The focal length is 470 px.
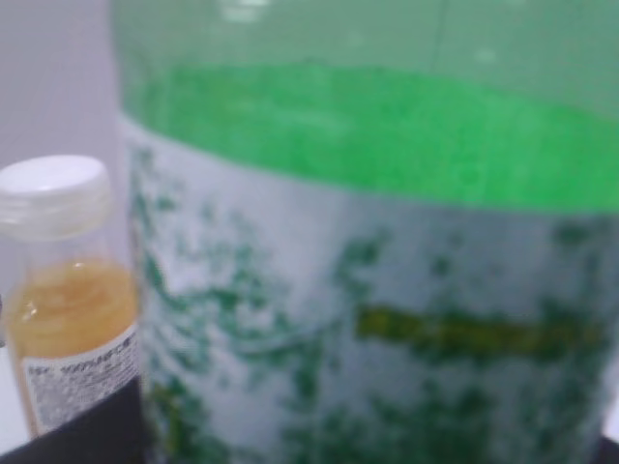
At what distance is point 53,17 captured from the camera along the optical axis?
0.305 m

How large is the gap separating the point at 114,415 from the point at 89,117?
1.030 feet

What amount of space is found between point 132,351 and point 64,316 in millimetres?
37

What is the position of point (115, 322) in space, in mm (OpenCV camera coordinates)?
(-80, 42, 193)

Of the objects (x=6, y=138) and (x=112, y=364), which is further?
(x=6, y=138)

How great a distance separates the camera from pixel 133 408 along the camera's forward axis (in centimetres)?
7.6

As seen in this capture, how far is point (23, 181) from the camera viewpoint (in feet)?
0.551

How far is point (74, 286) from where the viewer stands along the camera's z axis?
18.2 cm

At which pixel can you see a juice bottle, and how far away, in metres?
[63,291], 0.180 metres

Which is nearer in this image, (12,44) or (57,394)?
(57,394)

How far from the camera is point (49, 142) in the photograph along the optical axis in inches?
13.11

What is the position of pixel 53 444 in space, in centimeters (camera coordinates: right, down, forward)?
(-3.5, 3.0, 6.5)

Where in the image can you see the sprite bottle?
(387, 272)

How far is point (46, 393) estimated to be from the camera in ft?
0.619

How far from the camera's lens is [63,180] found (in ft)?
0.569

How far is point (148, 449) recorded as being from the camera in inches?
2.56

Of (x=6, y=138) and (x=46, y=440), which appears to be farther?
(x=6, y=138)

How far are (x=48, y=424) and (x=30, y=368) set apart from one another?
0.030 metres
